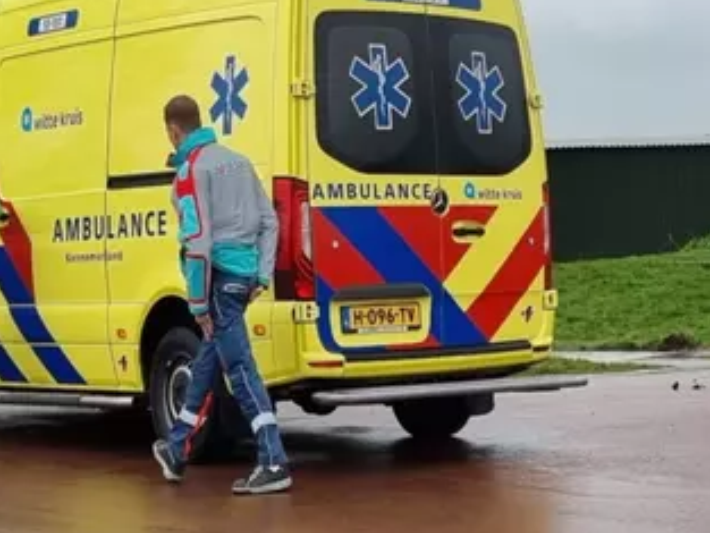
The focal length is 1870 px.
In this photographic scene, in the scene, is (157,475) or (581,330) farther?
(581,330)

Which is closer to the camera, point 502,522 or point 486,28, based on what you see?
point 502,522

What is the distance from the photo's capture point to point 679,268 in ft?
85.7

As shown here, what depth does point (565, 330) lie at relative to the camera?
20466 mm

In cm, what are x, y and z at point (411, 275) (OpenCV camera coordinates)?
(31, 5, 1015)

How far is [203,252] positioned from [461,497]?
1.77 metres

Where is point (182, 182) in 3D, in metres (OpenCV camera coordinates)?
(-0.87, -0.42, 9.39)

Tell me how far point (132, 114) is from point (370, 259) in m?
1.76

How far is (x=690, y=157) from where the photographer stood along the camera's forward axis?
39.4m

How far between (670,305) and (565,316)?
1.25 m

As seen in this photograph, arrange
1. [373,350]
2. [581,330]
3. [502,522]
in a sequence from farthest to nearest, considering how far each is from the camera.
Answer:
1. [581,330]
2. [373,350]
3. [502,522]

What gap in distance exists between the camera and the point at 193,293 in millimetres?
9338

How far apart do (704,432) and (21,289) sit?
14.4 feet

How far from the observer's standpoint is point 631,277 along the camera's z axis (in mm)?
25167

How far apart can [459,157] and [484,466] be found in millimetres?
1734

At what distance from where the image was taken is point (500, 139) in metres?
10.7

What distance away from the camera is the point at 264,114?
9861 mm

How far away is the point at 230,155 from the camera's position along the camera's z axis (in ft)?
30.6

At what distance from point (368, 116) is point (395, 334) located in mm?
1184

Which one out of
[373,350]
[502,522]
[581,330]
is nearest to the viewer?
[502,522]

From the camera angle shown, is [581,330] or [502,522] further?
[581,330]

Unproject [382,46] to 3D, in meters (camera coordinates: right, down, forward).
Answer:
(0.15, -1.20, 10.16)

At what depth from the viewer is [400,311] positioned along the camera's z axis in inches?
398
